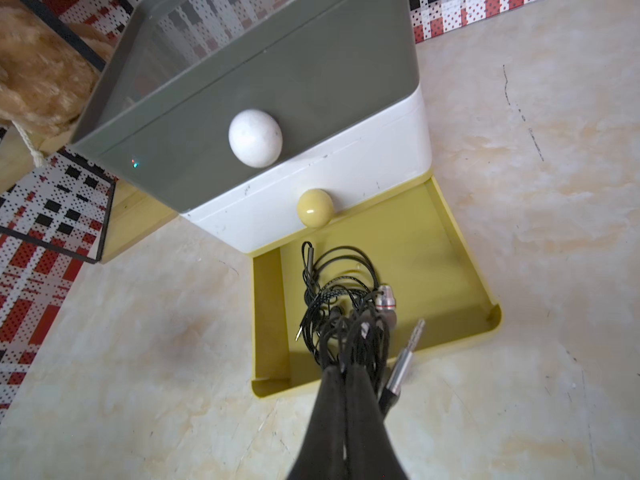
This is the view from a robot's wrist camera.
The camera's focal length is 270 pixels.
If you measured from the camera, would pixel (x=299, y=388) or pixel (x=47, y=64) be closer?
pixel (x=299, y=388)
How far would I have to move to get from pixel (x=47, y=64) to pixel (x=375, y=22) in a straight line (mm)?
334mm
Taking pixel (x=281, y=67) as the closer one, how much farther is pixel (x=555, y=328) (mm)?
55mm
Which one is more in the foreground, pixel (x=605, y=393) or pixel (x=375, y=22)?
pixel (x=375, y=22)
